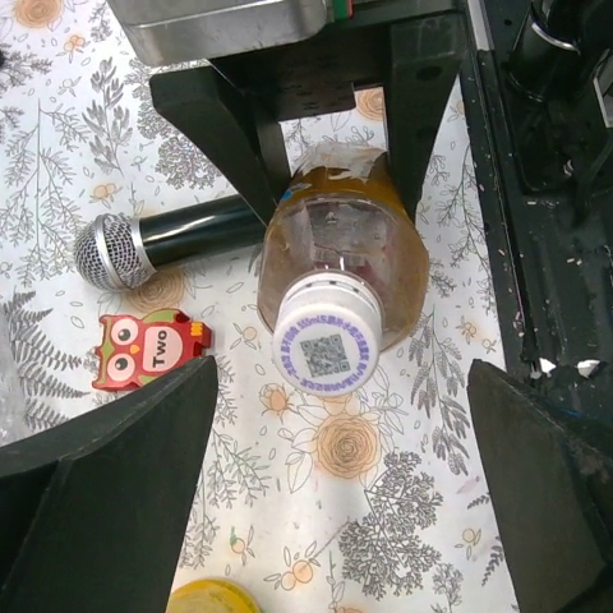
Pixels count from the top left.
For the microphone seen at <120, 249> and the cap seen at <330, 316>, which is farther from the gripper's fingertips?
The microphone
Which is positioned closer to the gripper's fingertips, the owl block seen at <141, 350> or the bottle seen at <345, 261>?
The bottle
